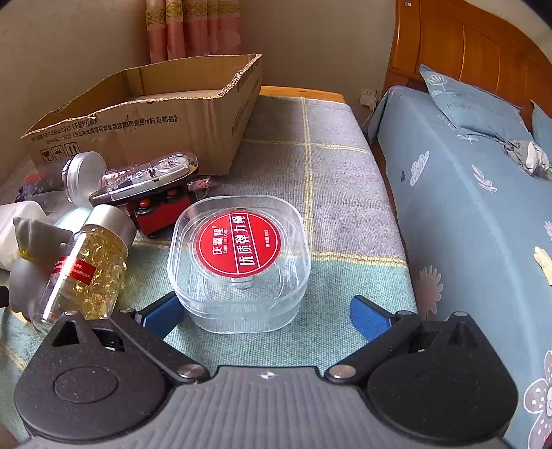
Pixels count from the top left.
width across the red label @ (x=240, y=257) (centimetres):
4
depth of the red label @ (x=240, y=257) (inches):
5
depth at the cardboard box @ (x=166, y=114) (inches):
7
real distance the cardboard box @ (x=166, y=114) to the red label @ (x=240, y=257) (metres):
0.14
